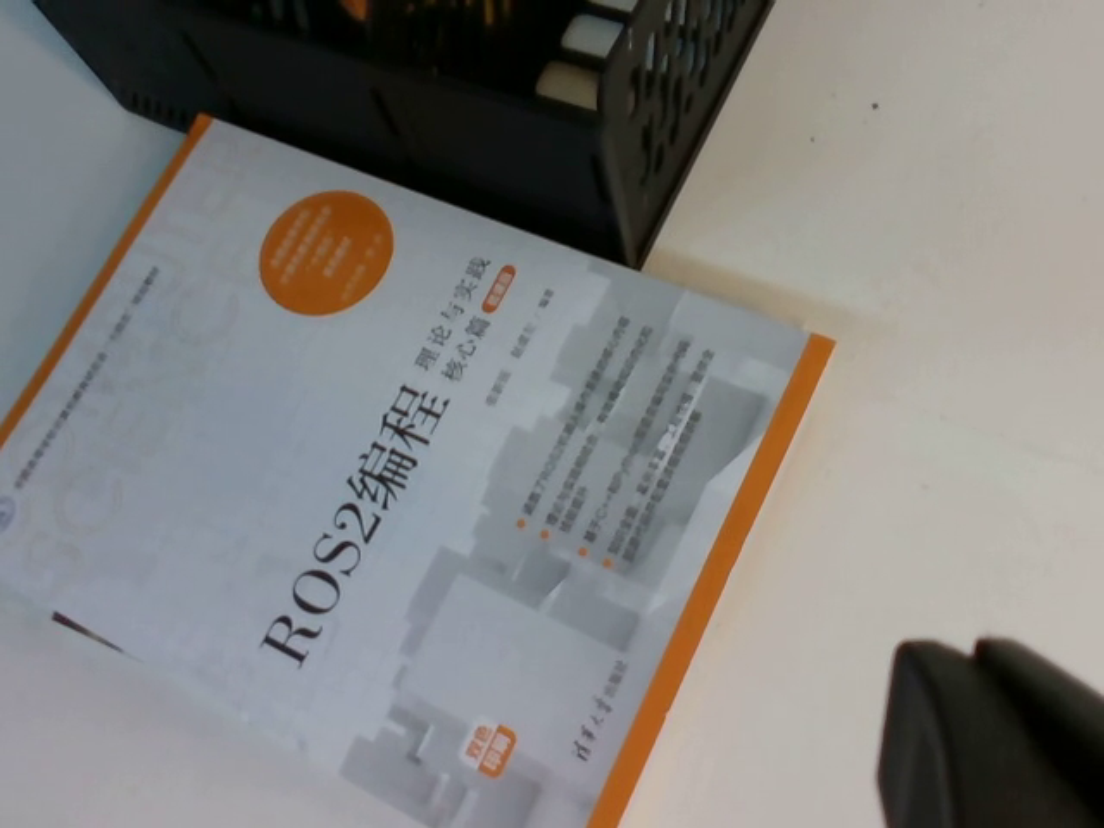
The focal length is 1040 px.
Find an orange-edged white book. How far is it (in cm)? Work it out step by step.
Pixel: (432, 501)
Opposite edges: (263, 728), (491, 222)
Size in the image = √((491 − 263)² + (728 − 222)²) = 555 px
True size ≈ 18.9 cm
Distance from the camera = focal length × true size / size in the image = 1040 × 18.9 / 555 = 35.4 cm
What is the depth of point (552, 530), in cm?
33.2
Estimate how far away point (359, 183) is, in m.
0.392
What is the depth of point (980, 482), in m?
0.344
